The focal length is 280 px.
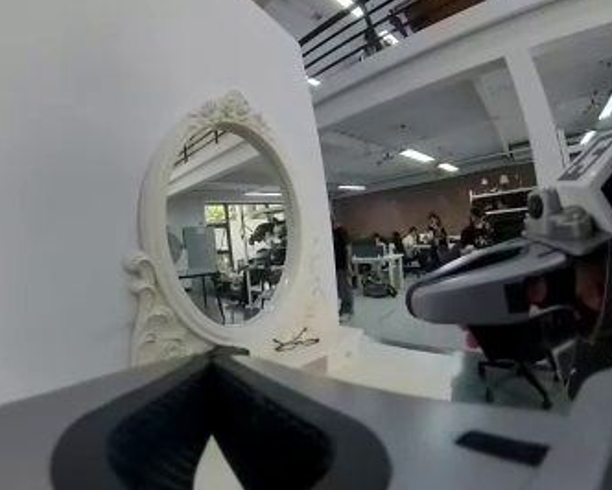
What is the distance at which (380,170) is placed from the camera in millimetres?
6151

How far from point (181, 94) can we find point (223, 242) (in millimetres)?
434

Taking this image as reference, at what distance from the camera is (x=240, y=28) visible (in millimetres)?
837

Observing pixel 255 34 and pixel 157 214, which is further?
pixel 255 34

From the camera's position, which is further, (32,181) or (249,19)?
(249,19)

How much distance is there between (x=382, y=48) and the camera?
287.8cm

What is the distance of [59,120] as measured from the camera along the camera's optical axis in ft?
1.306

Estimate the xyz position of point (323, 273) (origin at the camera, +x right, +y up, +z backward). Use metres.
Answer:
(0.063, -0.100, -1.018)

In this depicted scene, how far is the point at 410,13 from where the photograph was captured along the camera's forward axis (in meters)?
2.754

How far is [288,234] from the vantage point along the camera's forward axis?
93.7 centimetres

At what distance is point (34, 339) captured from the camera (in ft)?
1.199

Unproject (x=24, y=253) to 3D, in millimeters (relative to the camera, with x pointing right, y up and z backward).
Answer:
(-527, -28, -355)

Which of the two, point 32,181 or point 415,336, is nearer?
point 32,181

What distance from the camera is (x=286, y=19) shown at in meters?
4.661

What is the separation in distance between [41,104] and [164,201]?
365 mm

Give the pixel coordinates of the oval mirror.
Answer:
[233, 223]

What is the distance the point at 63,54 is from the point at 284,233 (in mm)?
823

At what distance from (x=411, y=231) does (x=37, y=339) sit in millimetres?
6839
